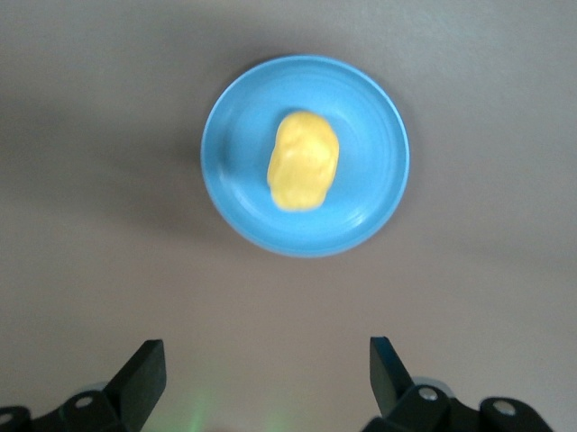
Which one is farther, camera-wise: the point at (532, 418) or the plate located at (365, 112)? the plate located at (365, 112)
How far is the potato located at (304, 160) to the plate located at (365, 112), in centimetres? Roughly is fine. about 7cm
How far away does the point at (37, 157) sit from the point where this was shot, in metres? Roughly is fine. about 0.38m
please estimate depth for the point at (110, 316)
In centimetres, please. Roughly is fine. about 48cm
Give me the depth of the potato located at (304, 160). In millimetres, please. about 293mm
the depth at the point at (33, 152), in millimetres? about 381mm
